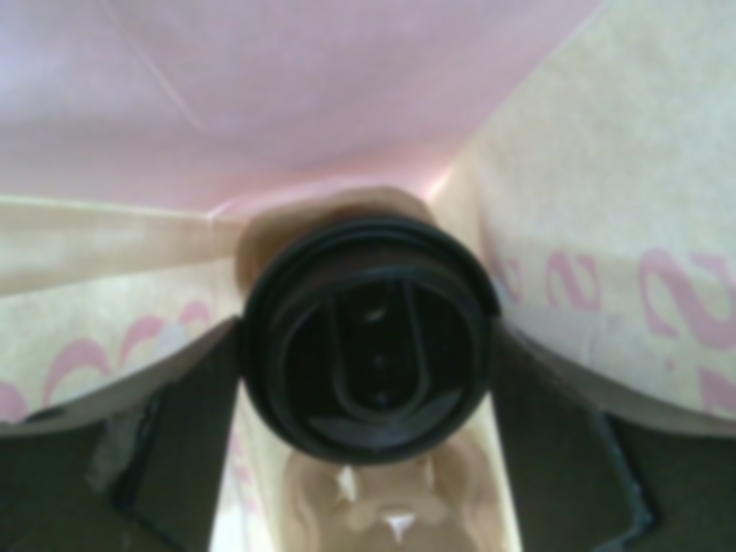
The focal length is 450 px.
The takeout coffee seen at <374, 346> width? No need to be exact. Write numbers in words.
eighty millimetres

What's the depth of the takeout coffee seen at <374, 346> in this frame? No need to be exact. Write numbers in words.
one hundred forty-seven millimetres

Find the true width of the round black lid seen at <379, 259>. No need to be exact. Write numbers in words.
eighty-one millimetres

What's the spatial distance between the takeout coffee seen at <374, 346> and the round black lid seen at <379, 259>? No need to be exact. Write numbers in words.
thirty-two millimetres

